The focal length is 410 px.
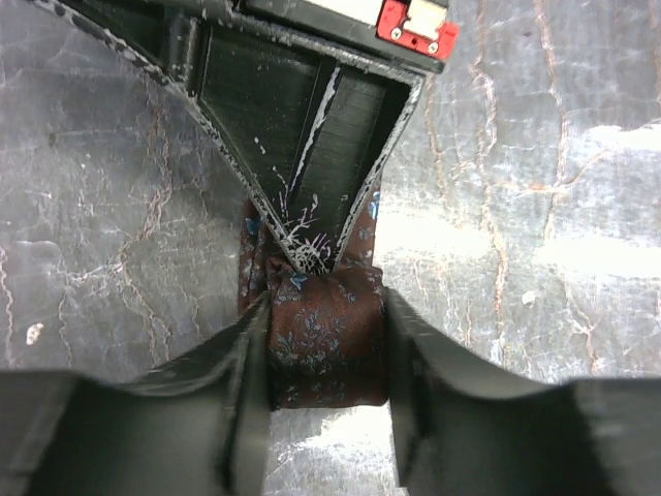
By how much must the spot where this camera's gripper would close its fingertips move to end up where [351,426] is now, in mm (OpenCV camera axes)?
(8, 54, 17)

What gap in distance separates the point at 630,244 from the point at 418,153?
0.397ft

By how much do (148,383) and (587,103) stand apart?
0.758ft

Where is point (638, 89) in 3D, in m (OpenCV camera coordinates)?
(0.160, -0.085, 0.212)

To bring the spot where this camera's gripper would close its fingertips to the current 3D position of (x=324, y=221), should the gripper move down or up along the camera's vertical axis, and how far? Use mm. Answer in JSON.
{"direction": "up", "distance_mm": 28}

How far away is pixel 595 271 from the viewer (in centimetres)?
19.8

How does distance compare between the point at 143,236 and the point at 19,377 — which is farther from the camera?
the point at 143,236

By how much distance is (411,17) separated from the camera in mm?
92

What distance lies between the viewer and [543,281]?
7.51 inches

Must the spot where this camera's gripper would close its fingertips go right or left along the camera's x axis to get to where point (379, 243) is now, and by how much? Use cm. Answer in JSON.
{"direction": "right", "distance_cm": 2.0}

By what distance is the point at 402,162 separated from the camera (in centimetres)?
18.0

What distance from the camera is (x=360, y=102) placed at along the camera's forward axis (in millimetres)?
119

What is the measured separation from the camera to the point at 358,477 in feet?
0.542

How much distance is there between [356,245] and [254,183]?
2.20 inches

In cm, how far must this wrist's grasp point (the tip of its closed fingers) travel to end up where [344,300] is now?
2.6

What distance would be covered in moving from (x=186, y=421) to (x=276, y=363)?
6.7cm

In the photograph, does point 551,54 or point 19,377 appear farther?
point 551,54

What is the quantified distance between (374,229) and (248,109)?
0.242 ft

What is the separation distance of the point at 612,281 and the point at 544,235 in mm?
44

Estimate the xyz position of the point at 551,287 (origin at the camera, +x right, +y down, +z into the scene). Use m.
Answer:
(0.102, 0.018, 0.191)

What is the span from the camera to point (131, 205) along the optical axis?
0.508 feet

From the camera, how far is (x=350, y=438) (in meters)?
0.166

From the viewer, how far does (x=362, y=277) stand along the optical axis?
133mm

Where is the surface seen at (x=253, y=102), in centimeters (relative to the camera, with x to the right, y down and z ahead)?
(-2.4, -4.2, 11.5)

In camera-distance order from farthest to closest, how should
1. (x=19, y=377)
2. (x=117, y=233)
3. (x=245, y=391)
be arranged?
(x=117, y=233) > (x=245, y=391) > (x=19, y=377)

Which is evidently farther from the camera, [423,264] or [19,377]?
[423,264]

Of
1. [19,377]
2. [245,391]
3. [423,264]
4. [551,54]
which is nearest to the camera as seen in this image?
[19,377]
